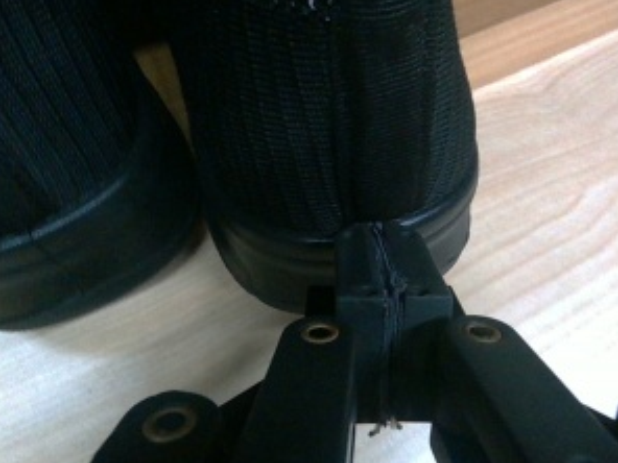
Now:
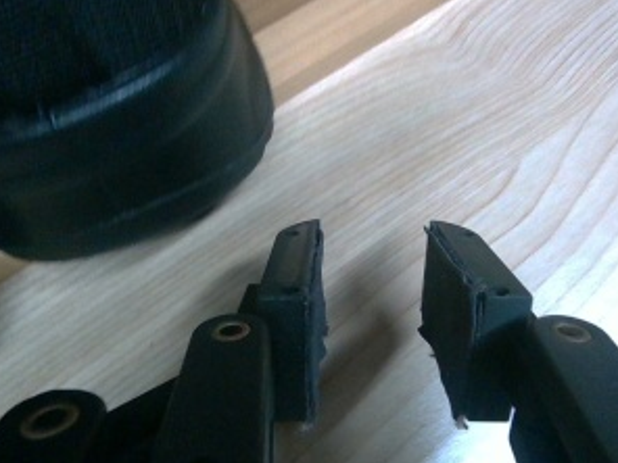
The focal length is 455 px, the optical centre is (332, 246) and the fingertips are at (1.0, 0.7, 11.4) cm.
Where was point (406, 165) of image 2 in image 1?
[501, 178]
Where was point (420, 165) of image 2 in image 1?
[512, 180]
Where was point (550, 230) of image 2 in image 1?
[603, 244]
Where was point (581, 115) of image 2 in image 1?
out of view
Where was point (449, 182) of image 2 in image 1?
[532, 196]
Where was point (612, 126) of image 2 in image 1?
out of view
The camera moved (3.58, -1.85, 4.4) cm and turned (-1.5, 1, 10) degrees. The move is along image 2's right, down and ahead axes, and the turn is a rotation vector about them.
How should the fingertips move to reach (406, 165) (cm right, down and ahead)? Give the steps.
In image 1: (501, 178)
Lens distortion: small
With the camera's turn undone = (501, 178) rotated by (1.5, -1, -10) degrees = (478, 139)
Parallax in x = 478 − 406 = 72 px
Pixels from centre = 478 − 332 = 146 px
Depth = (focal length × move right − pixels from centre × move ahead) / parallax = (455 × 3.58 − 146 × 4.4) / 72 = (1628.9 − 642.4) / 72 = 986.5 / 72 = 13.7 cm
Right of the camera = (x − centre x) × depth / focal length = (406 − 332) × 13.7 / 455 = 2.2 cm
Down from the camera = (y − centre y) × depth / focal length = (165 − 246) × 13.7 / 455 = -2.4 cm
Offset = (right, down, depth) − fingertips = (2.2, -2.4, 13.7) − (1.0, 0.7, 11.4) = (1.2, -3.1, 2.3) cm
If I closed now, would that point be between the fingertips? no
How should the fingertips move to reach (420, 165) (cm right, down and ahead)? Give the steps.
In image 1: (512, 180)
Lens distortion: small
With the camera's turn undone = (512, 180) rotated by (1.5, -1, -10) degrees = (489, 139)
Parallax in x = 489 − 420 = 69 px
Pixels from centre = 489 − 332 = 157 px
Depth = (focal length × move right − pixels from centre × move ahead) / parallax = (455 × 3.58 − 157 × 4.4) / 69 = (1628.9 − 690.8) / 69 = 938.1 / 69 = 13.6 cm
Right of the camera = (x − centre x) × depth / focal length = (420 − 332) × 13.6 / 455 = 2.6 cm
Down from the camera = (y − centre y) × depth / focal length = (165 − 246) × 13.6 / 455 = -2.4 cm
Offset = (right, down, depth) − fingertips = (2.6, -2.4, 13.6) − (1.0, 0.7, 11.4) = (1.6, -3.1, 2.2) cm
If I closed now, would that point be between the fingertips? no
